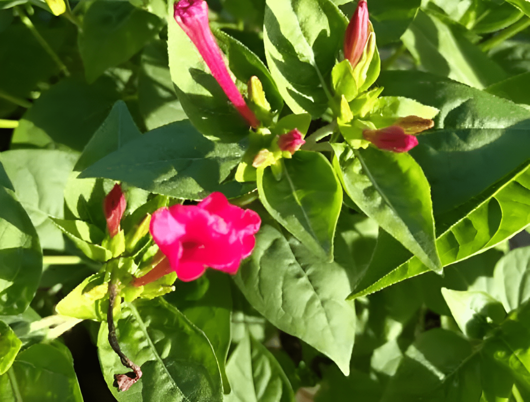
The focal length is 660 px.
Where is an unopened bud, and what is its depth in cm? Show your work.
Location: (391, 138)
Edge pixels: (362, 134), (417, 143)
Apparent span = √((417 − 362)² + (143 − 134)²) = 56 px
Physical span ≈ 1.4 cm
Depth = focal length × physical span / apparent span = 660 × 1.4 / 56 = 16.5 cm
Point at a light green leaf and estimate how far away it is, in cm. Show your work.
Location: (174, 163)
Edge pixels: (83, 171), (236, 165)
Apparent span = √((236 − 83)² + (171 − 165)²) = 153 px
Physical span ≈ 4.2 cm
Depth = focal length × physical span / apparent span = 660 × 4.2 / 153 = 18.1 cm
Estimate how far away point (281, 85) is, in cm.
18.7
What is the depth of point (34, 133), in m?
0.249
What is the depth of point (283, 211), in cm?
17.4
